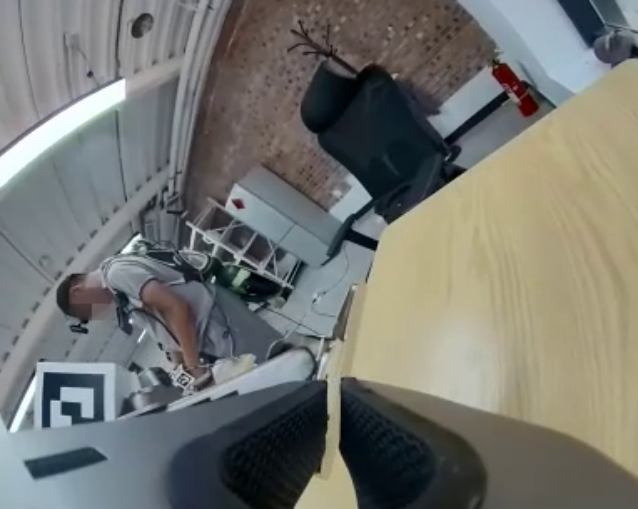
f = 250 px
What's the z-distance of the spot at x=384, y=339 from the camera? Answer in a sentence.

The estimated depth of the spot at x=384, y=339 from the camera is 15.0 inches.

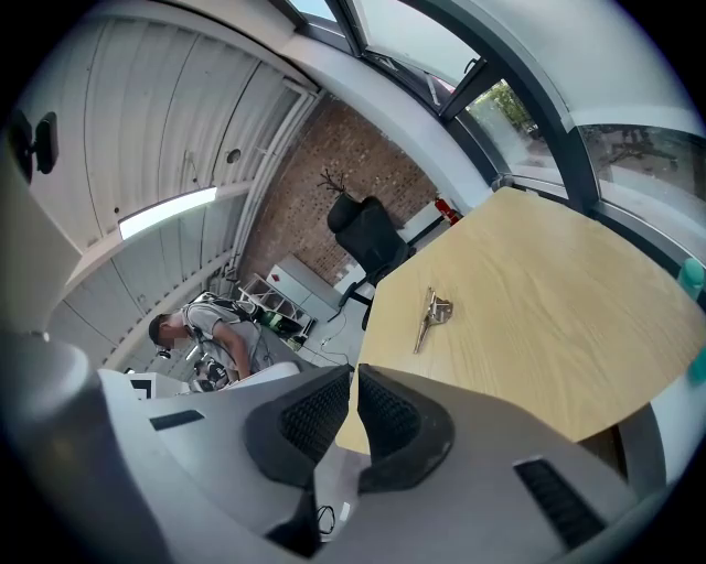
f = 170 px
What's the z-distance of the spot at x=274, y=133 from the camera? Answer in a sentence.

The estimated depth of the spot at x=274, y=133 from the camera is 80.5 inches.

